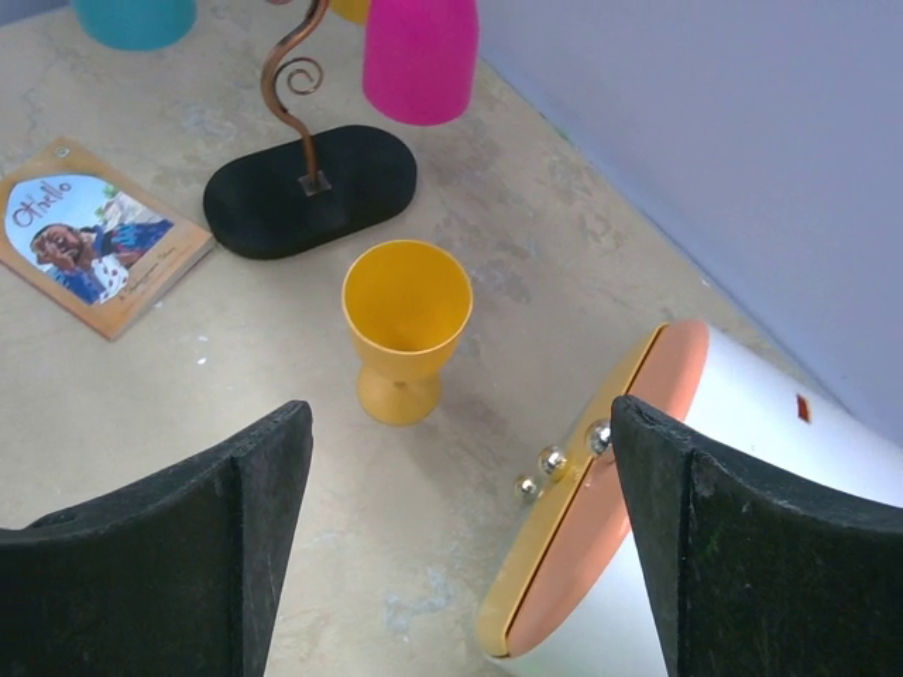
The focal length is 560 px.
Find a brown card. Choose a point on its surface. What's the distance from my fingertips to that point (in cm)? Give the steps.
Where the fingertips would meet: at (456, 404), depth: about 15.0 cm
Brown card: at (86, 236), depth: about 51.2 cm
Ahead = object depth - fingertip depth = 51.2 - 15.0 = 36.2 cm
Right of the fingertips: about -34.9 cm
Down from the fingertips: about -11.8 cm
Straight-line distance = sqrt(ahead^2 + right^2 + down^2) = sqrt(36.2^2 + (-34.9)^2 + (-11.8)^2) = 51.6 cm
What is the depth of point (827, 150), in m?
0.467
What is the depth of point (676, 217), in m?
0.620
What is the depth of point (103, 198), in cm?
53.0
